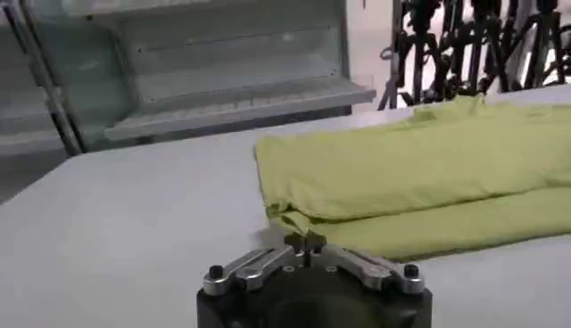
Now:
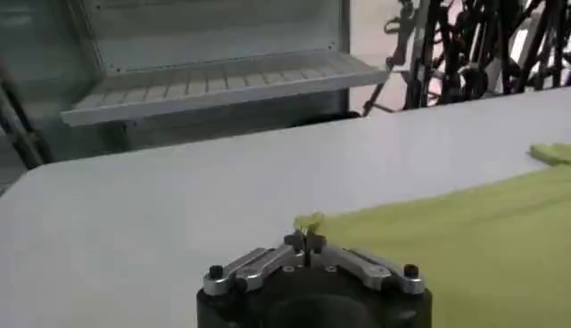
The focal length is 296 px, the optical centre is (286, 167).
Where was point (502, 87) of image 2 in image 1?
hidden
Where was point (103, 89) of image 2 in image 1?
[139, 113]
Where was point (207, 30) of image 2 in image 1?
[225, 64]
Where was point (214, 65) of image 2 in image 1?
[230, 92]
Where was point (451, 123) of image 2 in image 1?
[386, 119]
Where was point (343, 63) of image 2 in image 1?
[340, 86]
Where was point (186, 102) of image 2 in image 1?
[202, 120]
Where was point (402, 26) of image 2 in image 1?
[397, 52]
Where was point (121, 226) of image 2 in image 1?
[126, 181]
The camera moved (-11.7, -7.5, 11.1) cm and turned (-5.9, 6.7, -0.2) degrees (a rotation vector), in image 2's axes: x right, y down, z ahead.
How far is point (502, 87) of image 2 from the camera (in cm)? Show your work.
In image 1: hidden, so can't triangulate
Depth ≈ 129.5 cm
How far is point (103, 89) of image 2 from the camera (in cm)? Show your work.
In image 1: (139, 113)
Lens distortion: small
With the camera's turn undone = (139, 113) rotated by (5.9, -6.7, 0.2) degrees = (89, 75)
Disparity in x = 89 − 103 = -14 px
Pixels from centre = 89 − 286 = -197 px
Depth = (focal length × move right − pixels from centre × move ahead) ÷ disparity = (296 × (-11.7) − (-197) × 11.1) ÷ (-14) = (-3463.2 − (-2186.7)) ÷ (-14) = -1276.5 ÷ (-14) = 91.2 cm
